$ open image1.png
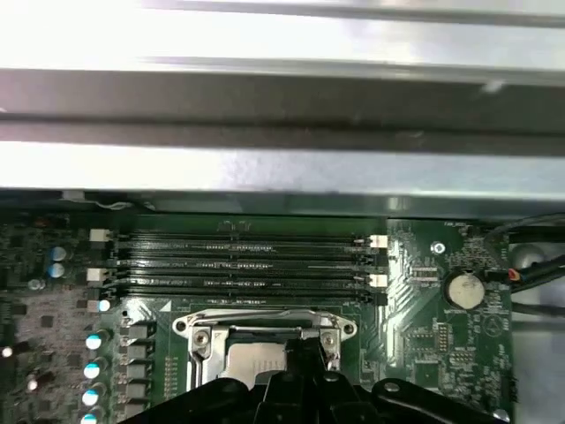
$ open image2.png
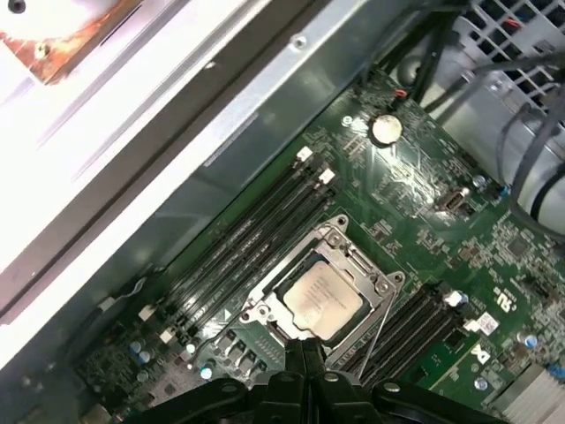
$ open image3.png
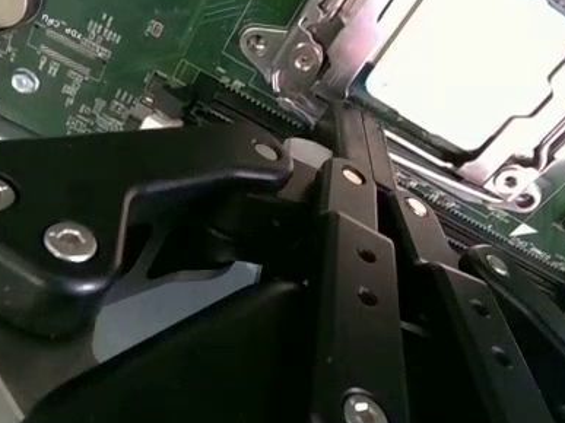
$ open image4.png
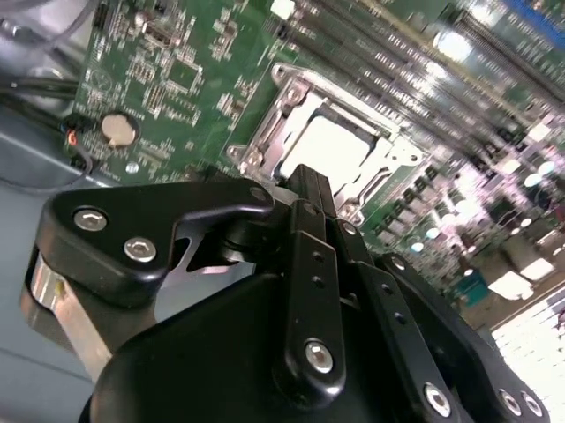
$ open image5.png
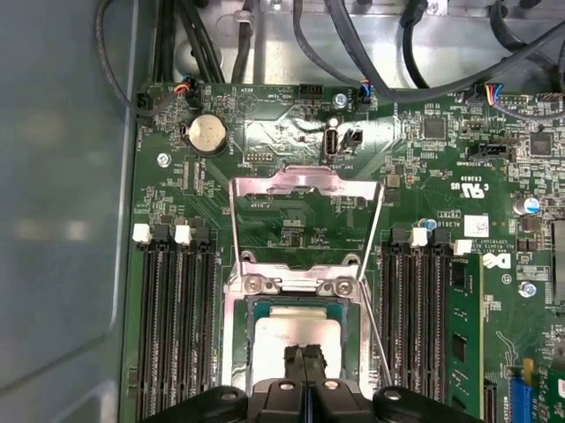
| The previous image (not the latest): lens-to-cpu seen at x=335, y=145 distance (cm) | 20 |
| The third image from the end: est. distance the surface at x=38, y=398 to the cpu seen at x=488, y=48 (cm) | 12 |
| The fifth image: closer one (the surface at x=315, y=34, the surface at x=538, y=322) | surface at x=538, y=322 |
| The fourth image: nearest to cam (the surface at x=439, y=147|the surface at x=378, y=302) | surface at x=378, y=302 |
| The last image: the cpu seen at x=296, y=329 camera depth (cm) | 17 |
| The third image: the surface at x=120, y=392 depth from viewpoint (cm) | 6 |
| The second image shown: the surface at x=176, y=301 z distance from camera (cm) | 24 |
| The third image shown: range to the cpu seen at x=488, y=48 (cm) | 14 |
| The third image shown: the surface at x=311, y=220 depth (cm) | 10 |
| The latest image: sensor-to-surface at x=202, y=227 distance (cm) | 17 |
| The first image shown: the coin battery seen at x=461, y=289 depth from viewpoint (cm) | 20 |
